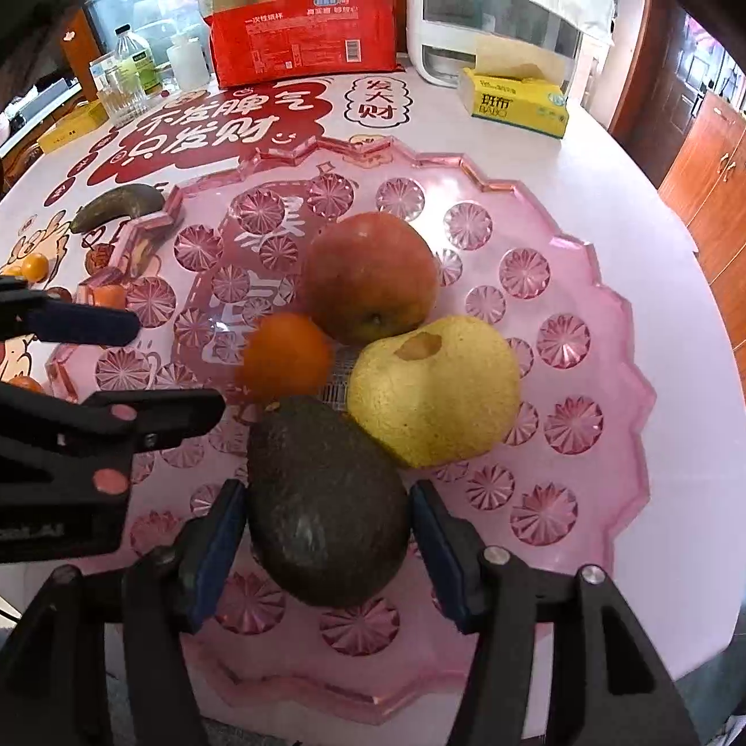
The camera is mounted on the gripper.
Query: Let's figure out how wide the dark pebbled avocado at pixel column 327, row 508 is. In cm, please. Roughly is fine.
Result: 5 cm
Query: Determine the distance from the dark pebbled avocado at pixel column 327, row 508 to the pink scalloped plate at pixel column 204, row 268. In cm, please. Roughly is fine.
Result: 15 cm
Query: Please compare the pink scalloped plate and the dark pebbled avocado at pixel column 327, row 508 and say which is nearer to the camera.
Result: the dark pebbled avocado
